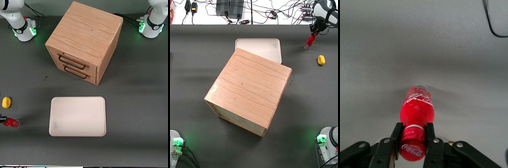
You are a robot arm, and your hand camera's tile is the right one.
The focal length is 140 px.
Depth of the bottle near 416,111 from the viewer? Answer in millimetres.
161mm

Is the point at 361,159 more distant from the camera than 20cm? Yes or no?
no

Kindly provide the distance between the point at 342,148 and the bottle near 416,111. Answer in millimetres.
284mm

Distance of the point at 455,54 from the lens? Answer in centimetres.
28.9cm

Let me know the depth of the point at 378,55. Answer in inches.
11.3in

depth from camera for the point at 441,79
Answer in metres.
0.298m

